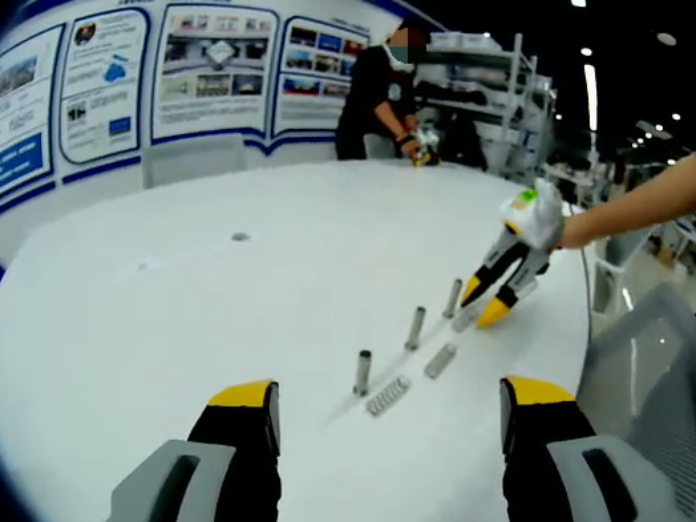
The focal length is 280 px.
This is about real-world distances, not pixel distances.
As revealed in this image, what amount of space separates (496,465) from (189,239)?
60.5cm

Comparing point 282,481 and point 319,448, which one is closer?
point 282,481

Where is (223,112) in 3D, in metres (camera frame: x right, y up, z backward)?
(-0.986, 1.107, -1.790)

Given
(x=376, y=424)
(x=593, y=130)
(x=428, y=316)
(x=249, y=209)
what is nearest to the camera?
(x=376, y=424)

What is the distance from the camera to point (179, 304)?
34.6 cm

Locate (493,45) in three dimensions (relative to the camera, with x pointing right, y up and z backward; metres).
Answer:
(1.262, 1.991, -1.764)

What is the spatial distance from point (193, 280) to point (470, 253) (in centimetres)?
53.2

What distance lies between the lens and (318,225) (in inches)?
24.31

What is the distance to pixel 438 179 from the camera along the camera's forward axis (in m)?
1.187

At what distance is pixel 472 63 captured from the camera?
2118mm

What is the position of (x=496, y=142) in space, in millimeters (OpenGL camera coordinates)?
(1293, 1058, -2094)

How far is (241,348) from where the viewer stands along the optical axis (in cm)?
29.9

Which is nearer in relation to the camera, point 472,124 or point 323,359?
point 323,359

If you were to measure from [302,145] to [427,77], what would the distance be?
1900mm

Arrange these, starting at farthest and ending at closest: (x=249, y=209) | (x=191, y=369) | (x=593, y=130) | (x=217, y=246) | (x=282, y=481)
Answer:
(x=593, y=130)
(x=249, y=209)
(x=217, y=246)
(x=191, y=369)
(x=282, y=481)

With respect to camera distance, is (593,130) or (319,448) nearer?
(319,448)

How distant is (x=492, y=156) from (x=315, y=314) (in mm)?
2360

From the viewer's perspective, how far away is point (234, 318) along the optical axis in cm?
34.1

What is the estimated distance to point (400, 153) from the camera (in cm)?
161.9

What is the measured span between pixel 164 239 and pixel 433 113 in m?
2.884

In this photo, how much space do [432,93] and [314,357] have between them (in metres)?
2.632

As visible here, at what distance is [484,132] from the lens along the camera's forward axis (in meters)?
2.174

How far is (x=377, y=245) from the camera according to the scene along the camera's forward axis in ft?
1.821
